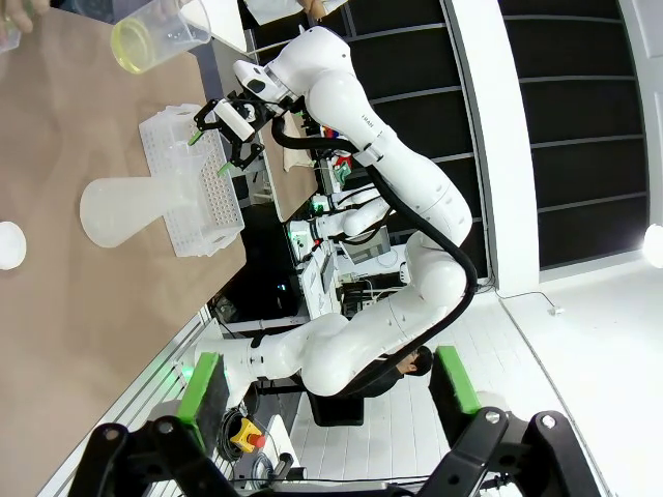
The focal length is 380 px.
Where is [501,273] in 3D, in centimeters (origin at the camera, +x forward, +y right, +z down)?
(480.5, 236.6, 25.9)

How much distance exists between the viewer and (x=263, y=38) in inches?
168.35

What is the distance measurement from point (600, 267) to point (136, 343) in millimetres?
5935

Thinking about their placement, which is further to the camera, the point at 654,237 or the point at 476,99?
the point at 476,99

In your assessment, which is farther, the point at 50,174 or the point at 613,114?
the point at 613,114

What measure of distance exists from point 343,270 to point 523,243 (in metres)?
2.968

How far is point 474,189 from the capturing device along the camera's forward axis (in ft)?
15.914

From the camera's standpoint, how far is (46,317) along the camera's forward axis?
1.164 feet

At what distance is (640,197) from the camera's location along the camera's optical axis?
13.960 ft

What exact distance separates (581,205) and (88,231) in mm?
5626

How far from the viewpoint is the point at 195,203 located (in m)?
0.785

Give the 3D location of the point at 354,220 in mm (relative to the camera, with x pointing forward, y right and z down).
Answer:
(1876, 123, -176)

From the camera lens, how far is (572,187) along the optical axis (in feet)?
14.473

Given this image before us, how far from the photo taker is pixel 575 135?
4182 millimetres

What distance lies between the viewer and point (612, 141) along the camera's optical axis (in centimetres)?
410.2

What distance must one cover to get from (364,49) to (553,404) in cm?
466.7

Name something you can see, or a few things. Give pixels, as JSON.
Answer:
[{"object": "beaker", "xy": [156, 31]}]

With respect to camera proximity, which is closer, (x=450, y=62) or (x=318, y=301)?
(x=318, y=301)
